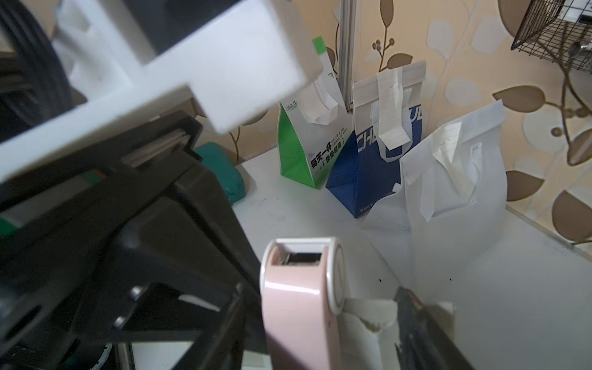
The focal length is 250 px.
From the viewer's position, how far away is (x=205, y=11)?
60mm

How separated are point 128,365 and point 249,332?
42.3 centimetres

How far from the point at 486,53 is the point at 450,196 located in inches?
12.16

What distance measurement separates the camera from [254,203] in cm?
60.1

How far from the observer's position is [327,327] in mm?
85

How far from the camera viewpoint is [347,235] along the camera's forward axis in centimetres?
51.8

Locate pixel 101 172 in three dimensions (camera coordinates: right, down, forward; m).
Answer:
(-0.068, -0.005, 0.094)

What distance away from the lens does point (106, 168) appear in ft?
0.310

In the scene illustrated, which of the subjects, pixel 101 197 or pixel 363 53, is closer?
pixel 101 197

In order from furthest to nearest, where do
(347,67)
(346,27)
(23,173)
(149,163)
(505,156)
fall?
1. (347,67)
2. (346,27)
3. (505,156)
4. (149,163)
5. (23,173)

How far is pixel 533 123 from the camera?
0.437m

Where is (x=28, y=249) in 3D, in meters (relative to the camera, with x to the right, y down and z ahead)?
(-0.072, 0.016, 0.076)

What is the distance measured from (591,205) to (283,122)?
60.6 centimetres

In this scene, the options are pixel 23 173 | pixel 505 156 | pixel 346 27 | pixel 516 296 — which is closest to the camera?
pixel 23 173

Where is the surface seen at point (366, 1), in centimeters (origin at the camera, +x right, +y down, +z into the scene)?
(19.2, -46.4, 63.0)

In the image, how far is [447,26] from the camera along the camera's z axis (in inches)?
19.33

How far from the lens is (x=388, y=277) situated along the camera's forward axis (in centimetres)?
45.1

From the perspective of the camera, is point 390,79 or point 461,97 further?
point 461,97

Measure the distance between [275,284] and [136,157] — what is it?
73 mm

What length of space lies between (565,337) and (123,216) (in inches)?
22.62

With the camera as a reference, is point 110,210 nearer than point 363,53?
Yes

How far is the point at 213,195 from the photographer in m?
0.124

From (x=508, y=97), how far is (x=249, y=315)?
23.72 inches
